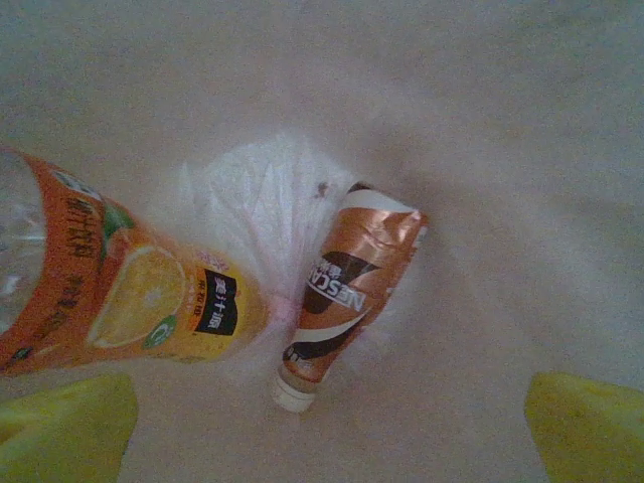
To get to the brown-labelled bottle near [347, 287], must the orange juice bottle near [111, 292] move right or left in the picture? right
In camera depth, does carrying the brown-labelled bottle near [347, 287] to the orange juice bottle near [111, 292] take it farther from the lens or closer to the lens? closer
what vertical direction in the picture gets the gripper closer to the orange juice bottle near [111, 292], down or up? up
